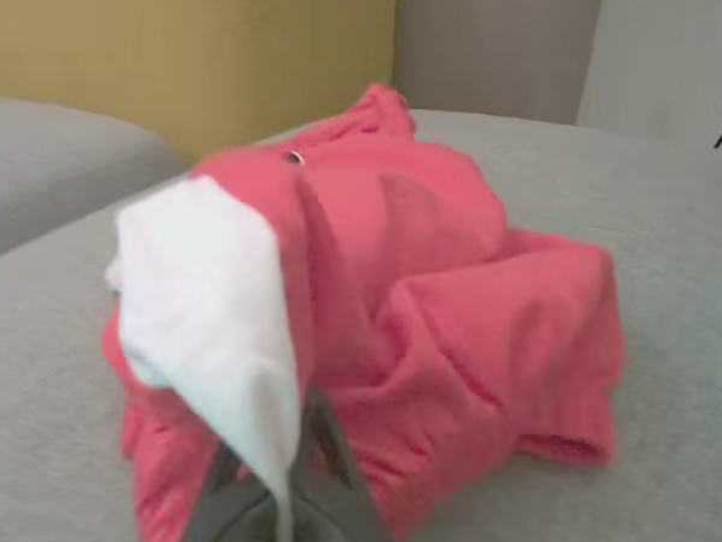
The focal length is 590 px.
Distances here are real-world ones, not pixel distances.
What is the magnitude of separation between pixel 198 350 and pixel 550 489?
128mm

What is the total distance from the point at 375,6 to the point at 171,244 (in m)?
0.75

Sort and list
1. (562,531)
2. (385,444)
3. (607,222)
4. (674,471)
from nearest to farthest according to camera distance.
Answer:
(385,444)
(562,531)
(674,471)
(607,222)

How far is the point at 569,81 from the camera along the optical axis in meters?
0.92

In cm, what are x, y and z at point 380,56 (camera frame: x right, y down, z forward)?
(2.1, -26.8, 79.8)

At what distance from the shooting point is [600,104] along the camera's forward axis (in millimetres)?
1039

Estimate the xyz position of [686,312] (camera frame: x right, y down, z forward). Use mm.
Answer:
(130, 18, 255)

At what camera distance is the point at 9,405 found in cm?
18.0

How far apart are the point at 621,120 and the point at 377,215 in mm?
977

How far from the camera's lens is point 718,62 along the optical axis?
939 millimetres

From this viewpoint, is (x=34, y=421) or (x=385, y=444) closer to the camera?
(x=385, y=444)

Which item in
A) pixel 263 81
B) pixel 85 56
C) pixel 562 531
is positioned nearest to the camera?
pixel 562 531

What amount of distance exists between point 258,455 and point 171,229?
0.04m

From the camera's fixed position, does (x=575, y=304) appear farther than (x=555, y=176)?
No

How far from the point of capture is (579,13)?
2.879 feet

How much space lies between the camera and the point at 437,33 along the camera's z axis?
0.85m

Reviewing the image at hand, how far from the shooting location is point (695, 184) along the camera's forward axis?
390mm

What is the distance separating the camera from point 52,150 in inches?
21.42

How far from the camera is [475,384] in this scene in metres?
0.13

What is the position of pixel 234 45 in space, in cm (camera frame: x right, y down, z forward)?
(-13.3, -23.3, 63.8)

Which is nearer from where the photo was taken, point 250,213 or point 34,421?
point 250,213

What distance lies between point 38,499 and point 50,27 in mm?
794

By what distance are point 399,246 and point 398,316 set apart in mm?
41
